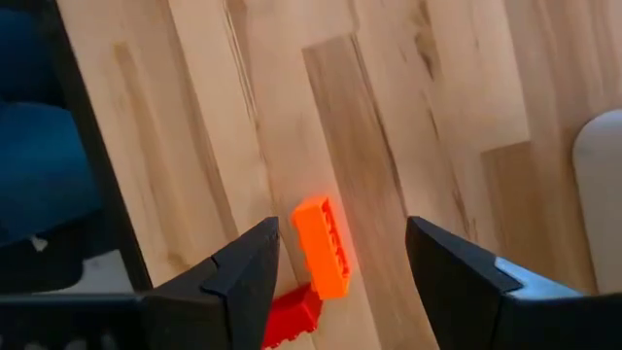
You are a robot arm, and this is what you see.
Question: If your eyes travel down the frame, which of the red block near x=290, y=314 or the orange block near x=323, y=244 is the final one they meet?
1) the red block 2) the orange block
Answer: 1

Question: A curtain is lowered over the photo from its top edge. Which of the red block near x=290, y=314 or the orange block near x=323, y=244 gets covered first?
1) the orange block 2) the red block
Answer: 1

